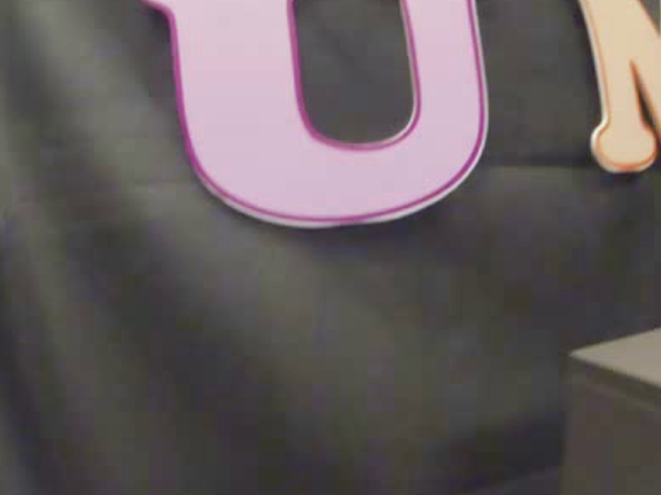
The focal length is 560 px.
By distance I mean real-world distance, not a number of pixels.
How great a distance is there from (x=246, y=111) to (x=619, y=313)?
0.36 meters

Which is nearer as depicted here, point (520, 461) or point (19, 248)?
point (19, 248)

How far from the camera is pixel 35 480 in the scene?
348 millimetres

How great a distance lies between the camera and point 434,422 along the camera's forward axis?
41.2cm

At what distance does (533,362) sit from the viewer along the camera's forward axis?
0.43m

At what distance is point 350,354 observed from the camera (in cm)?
39.7

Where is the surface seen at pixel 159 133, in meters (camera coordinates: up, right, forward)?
(0.094, -0.117, 0.373)

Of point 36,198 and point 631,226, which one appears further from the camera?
point 631,226

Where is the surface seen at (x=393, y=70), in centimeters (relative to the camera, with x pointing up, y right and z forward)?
(15.6, 4.8, 40.8)

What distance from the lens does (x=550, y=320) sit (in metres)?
0.43

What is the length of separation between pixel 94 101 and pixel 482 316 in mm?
341

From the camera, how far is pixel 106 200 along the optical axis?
1.198ft

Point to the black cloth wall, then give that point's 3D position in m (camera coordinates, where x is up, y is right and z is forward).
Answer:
[149,350], at (-0.080, -0.126, 0.369)

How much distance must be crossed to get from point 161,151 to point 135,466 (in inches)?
10.42

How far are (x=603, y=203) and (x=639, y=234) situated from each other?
0.170ft

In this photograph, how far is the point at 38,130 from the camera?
0.36 m

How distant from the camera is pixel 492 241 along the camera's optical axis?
0.42 m
